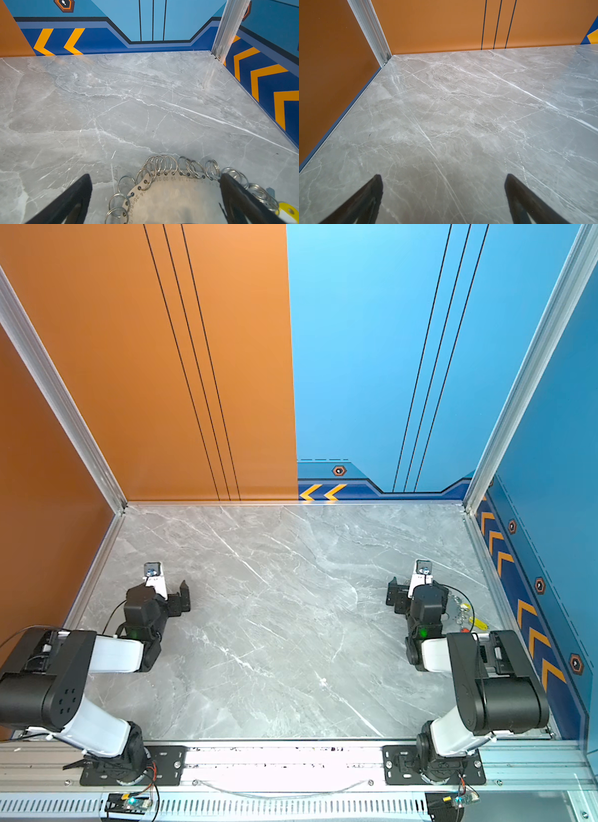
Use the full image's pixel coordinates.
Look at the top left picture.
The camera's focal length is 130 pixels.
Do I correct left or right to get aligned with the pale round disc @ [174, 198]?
right
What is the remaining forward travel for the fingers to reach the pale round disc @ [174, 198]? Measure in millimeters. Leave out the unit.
29
